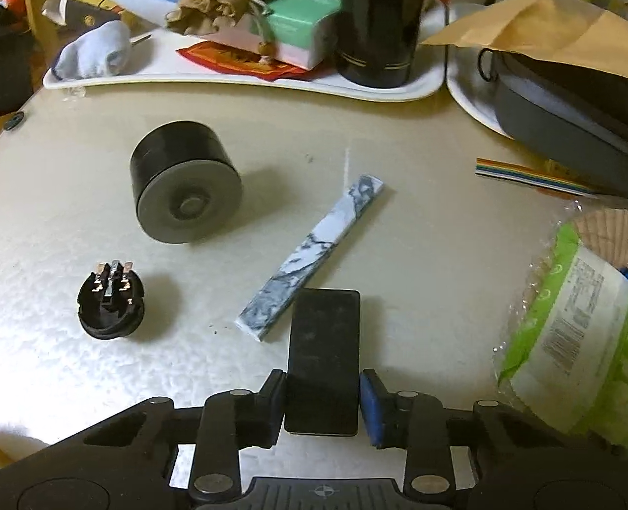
(1) how far behind the flat matte-black rectangular block near (324, 360), depth-wise, is the black cylinder near (185, 185)? Measure in cm. Round it.
Solution: 3 cm
(2) As seen in the photo, which lies farther from the camera: the surface at (247, 47) or the marbled bar near (313, 256)?
Solution: the surface at (247, 47)
(3) Where along the depth axis is the pebbled tabletop near (426, 264), counting from the camera? Measure in cm. Round it.
Solution: 20 cm
(4) In this image, which is closer: the surface at (393, 137) or the surface at (429, 354)?
Solution: the surface at (429, 354)
(5) Give me the range from the camera to the surface at (294, 357). Measure in cm. Round it.
Solution: 14 cm
(6) In this picture, how far from the camera is the surface at (369, 381)? Measure in cm. Round it.
Solution: 12 cm
